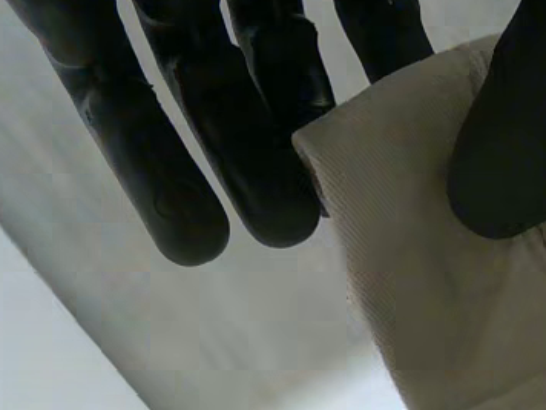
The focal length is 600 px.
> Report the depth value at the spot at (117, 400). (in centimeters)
64.4
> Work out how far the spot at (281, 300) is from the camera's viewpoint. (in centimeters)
66.3
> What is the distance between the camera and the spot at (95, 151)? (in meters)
0.640
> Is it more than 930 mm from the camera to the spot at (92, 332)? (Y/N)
N
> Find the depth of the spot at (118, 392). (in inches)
25.7
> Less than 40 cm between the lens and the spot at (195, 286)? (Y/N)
N
